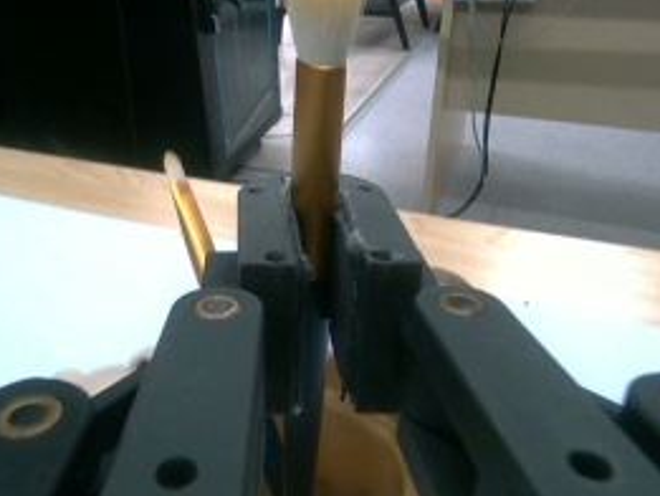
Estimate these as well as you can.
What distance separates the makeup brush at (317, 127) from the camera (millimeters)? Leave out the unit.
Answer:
98
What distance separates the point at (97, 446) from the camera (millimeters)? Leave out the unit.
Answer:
59
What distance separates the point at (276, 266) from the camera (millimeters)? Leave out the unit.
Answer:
84
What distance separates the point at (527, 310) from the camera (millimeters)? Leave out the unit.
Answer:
287
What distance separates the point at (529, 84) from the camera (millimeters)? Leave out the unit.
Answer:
1358
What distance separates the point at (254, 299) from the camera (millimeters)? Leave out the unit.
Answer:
77
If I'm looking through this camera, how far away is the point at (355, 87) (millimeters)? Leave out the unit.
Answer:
2624
